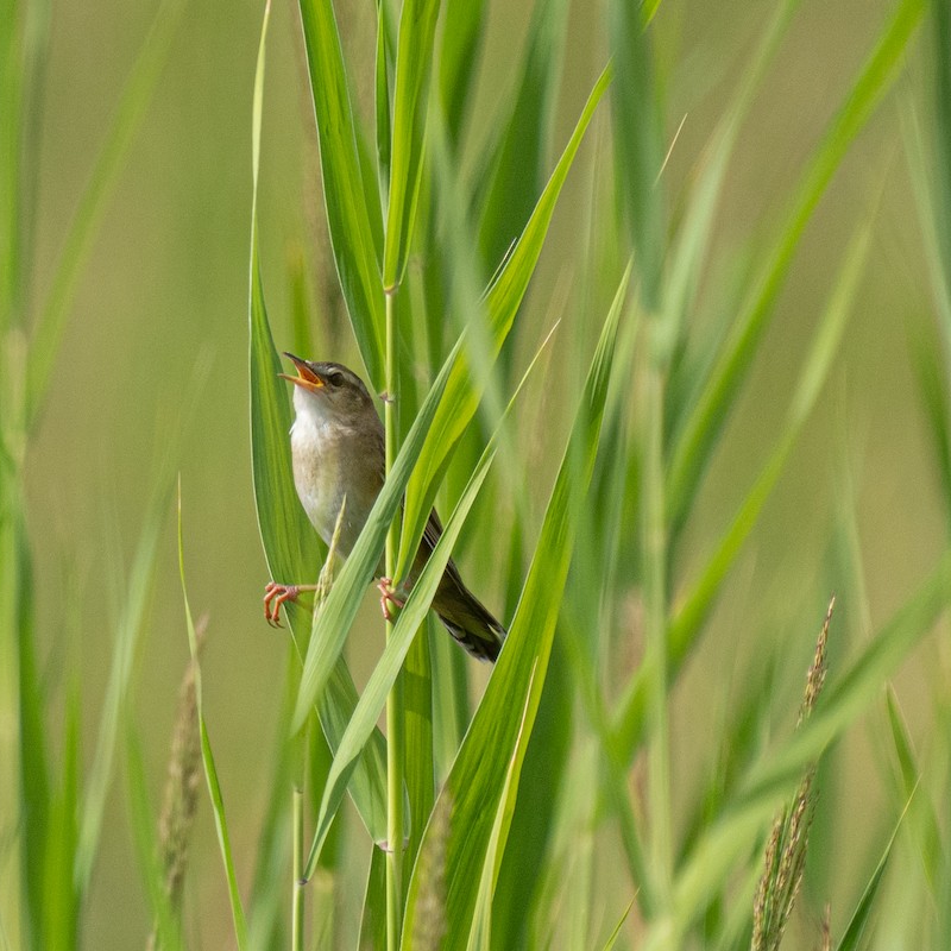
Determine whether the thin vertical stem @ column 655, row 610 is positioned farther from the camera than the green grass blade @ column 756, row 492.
No.
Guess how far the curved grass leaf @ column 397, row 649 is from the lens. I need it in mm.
Around 698 mm.
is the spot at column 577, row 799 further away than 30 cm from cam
Yes.
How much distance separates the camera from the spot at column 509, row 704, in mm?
I'd say 715 mm.
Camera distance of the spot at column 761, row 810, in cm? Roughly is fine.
Maybe 66 cm.
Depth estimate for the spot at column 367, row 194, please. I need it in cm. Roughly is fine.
The camera is 75 cm from the spot at column 367, row 194.
